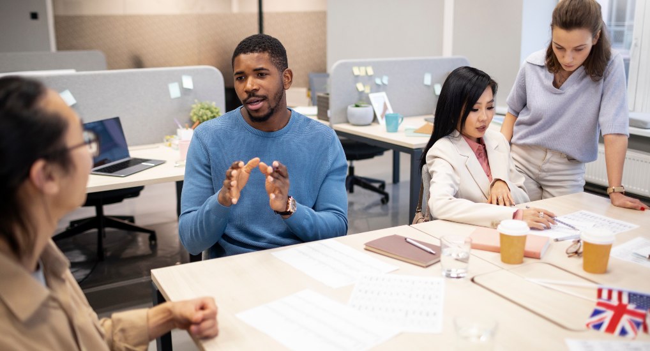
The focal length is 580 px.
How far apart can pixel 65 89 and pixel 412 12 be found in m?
3.67

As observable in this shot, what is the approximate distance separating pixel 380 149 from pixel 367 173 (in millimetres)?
1019

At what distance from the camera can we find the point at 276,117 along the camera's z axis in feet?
5.61

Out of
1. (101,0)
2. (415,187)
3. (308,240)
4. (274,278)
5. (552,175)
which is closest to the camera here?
(274,278)

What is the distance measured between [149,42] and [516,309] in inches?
207

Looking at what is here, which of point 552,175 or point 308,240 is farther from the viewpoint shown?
point 552,175

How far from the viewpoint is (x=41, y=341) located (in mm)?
900

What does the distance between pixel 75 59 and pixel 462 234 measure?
3.98 m

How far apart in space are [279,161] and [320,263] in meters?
0.38

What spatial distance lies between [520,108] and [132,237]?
2412 millimetres

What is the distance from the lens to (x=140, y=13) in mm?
5691

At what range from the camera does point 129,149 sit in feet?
9.99

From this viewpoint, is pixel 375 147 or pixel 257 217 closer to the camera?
pixel 257 217

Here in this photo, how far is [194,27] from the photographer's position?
5.88 meters

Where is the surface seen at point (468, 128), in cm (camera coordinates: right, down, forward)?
(50, -16, 201)

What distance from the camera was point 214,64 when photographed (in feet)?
19.8

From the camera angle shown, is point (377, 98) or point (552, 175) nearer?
point (552, 175)

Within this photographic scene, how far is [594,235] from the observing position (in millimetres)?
1410

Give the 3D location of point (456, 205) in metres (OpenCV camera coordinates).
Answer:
(0.41, 0.10, 1.81)

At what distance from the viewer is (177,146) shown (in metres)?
3.00

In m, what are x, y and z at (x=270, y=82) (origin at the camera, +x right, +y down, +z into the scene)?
(-0.16, -0.27, 1.69)

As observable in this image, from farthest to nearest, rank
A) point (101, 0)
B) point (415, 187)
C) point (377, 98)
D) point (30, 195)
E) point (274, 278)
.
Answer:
point (101, 0)
point (377, 98)
point (415, 187)
point (274, 278)
point (30, 195)

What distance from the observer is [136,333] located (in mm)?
1137
